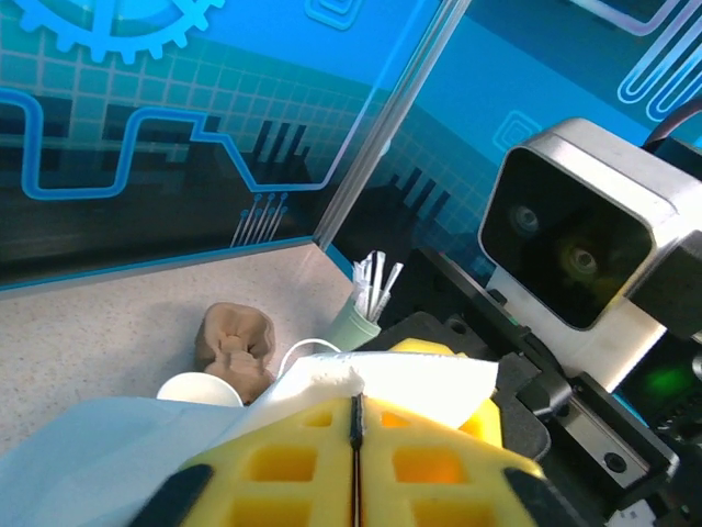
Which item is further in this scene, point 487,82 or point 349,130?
point 349,130

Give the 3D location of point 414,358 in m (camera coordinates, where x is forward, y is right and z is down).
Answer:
(0.092, 0.014, 0.021)

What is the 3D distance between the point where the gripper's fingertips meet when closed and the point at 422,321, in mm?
52

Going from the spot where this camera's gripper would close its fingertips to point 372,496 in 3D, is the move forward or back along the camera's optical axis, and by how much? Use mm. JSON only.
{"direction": "back", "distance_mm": 37}

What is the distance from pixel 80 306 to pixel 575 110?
880 millimetres

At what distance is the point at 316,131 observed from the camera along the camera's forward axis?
0.862 m

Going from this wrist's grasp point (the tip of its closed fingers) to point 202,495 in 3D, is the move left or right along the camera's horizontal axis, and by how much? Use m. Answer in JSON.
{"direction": "left", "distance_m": 0.021}

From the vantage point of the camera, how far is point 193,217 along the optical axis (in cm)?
79.9

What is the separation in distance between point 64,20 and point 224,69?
212 mm

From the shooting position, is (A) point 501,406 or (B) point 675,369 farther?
(B) point 675,369

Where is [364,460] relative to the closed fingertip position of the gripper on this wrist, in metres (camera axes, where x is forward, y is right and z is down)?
(-0.028, 0.001, -0.004)

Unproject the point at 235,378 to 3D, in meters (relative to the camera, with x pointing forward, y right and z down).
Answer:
(0.579, -0.157, 0.157)

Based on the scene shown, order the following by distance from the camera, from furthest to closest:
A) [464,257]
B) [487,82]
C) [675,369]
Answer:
[464,257]
[487,82]
[675,369]

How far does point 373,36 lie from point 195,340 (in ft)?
2.022

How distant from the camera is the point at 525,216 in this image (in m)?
0.123

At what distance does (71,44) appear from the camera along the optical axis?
18.91 inches

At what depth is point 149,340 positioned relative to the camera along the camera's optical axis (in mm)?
660

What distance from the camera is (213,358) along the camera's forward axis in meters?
0.581

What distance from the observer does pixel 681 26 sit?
644 millimetres

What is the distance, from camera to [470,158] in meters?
0.884

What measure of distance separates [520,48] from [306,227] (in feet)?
2.007

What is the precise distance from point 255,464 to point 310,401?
0.071ft

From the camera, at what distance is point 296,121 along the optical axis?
80.7cm

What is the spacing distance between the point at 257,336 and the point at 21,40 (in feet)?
1.495

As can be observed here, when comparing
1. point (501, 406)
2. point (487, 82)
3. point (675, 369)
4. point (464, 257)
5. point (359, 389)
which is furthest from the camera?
point (464, 257)

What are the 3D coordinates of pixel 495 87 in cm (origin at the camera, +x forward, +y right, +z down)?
(82.9, 28.2, -34.3)

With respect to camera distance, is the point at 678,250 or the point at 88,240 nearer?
the point at 678,250
